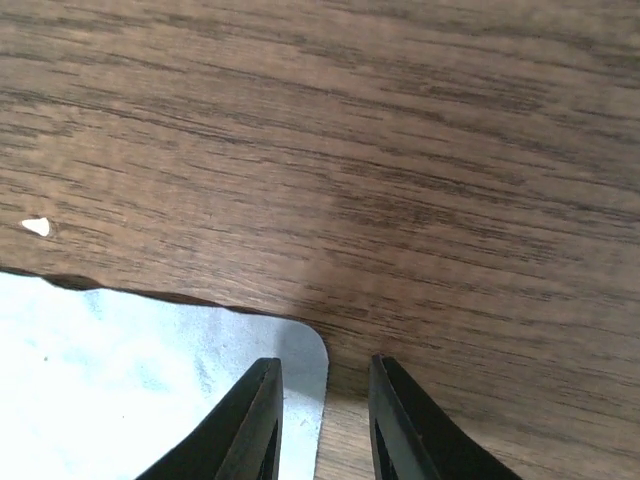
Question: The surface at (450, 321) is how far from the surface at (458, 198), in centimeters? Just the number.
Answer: 2.9

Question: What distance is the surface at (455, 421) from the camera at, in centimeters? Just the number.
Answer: 9.6

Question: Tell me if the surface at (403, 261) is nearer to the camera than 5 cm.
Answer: no

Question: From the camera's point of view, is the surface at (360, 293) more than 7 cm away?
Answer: yes

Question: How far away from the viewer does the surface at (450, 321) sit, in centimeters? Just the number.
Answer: 9.1

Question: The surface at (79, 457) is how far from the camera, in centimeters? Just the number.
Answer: 11.8

